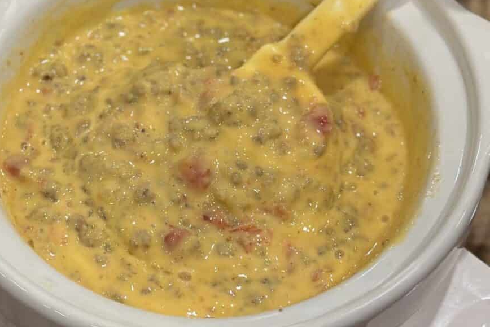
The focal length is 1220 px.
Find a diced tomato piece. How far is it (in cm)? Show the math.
Position in the image: (195, 172)
Endpoints: (184, 158), (206, 187)
Apparent span = √((206 − 184)² + (187 − 158)²) = 36 px
Real span ≈ 1.2 cm
Distance from the camera = focal length × real span ÷ apparent span = 1220 × 1.2 ÷ 36 = 40.7 cm
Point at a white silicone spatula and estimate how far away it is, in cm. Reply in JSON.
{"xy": [328, 21], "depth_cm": 41.4}
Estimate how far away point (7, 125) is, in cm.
41.0
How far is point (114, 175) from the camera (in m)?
0.387
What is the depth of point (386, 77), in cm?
42.2
